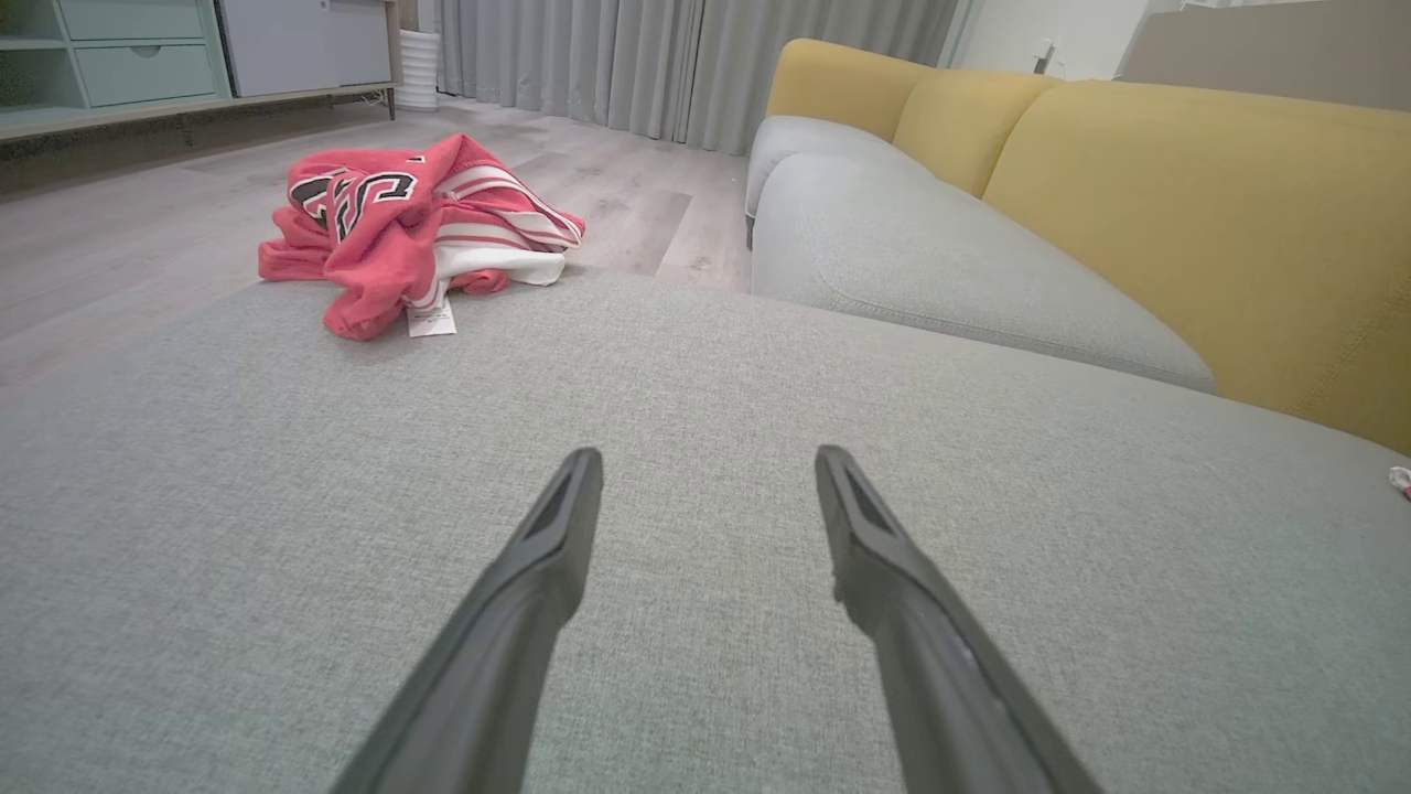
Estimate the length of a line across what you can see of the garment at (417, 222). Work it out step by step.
True size ≈ 19.4 cm
Opposite edges: (259, 271), (527, 189)
Size in the image = √((527 − 259)² + (271 − 189)²) = 280 px
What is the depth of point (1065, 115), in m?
1.227
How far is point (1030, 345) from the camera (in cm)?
63.4
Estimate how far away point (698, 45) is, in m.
3.222
